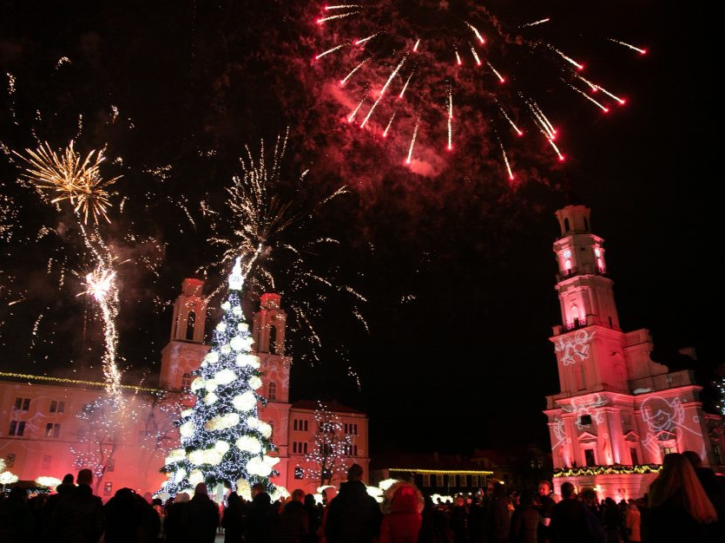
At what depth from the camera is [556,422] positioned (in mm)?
45409

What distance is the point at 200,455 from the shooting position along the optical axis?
19641 millimetres

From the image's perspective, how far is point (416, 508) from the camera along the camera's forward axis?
561 cm

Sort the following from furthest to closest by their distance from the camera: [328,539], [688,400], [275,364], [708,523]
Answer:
[275,364]
[688,400]
[328,539]
[708,523]

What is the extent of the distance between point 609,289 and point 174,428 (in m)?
39.3

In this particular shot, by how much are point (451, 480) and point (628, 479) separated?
29418 millimetres

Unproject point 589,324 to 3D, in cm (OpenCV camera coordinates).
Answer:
(1852, 439, 4454)

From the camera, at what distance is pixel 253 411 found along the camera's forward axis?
21043 mm

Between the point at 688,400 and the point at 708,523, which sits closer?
the point at 708,523

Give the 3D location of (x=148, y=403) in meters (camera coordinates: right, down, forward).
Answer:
(-18.78, 11.61, 47.05)

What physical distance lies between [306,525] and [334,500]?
1880 millimetres

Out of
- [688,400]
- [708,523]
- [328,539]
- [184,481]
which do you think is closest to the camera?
[708,523]

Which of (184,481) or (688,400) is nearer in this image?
(184,481)

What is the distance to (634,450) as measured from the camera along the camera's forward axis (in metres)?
41.5

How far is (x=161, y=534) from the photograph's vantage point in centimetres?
1427

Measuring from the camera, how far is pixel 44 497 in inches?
432

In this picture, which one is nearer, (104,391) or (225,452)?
(225,452)

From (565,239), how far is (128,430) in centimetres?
4146

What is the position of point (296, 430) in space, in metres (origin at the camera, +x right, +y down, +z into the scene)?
(-6.56, 15.81, 53.49)

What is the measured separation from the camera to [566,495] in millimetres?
7217

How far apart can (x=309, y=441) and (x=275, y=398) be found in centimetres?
585

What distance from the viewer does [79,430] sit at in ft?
145

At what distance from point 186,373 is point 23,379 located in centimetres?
1279
